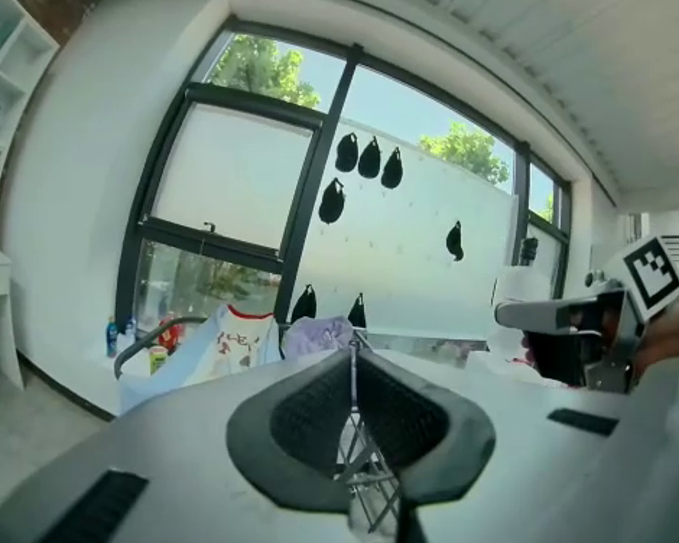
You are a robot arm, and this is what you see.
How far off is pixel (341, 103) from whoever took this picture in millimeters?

1046 millimeters

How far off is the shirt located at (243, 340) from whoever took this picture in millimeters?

672 millimeters

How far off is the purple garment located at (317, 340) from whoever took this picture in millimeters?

786 millimeters

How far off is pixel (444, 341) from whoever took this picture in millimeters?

1499 millimeters

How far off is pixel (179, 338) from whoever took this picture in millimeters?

1123 millimeters

